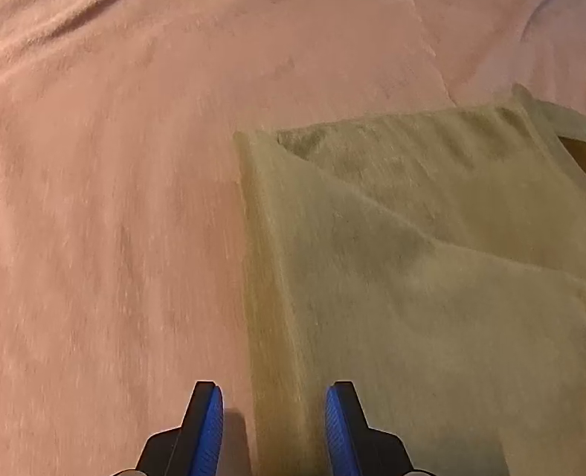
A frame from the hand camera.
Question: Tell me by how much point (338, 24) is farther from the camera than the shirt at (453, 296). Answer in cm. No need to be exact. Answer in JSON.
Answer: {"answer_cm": 8}

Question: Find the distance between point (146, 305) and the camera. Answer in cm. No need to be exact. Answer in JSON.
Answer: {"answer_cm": 14}

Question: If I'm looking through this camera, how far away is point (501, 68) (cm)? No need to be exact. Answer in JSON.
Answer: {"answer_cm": 26}

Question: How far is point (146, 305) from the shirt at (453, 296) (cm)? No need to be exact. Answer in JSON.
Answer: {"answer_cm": 11}

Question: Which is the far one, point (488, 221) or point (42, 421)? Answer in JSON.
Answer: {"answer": "point (488, 221)"}

